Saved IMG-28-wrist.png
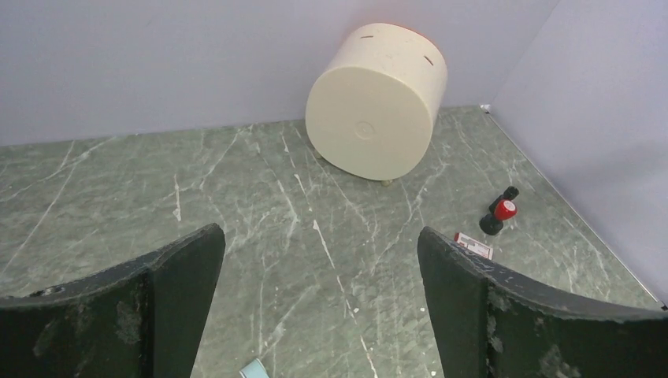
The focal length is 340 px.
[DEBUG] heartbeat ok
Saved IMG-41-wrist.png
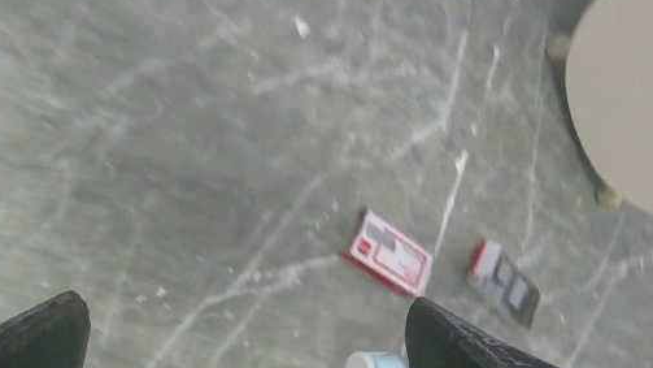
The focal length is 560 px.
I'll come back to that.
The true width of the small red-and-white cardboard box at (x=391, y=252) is 39 mm.
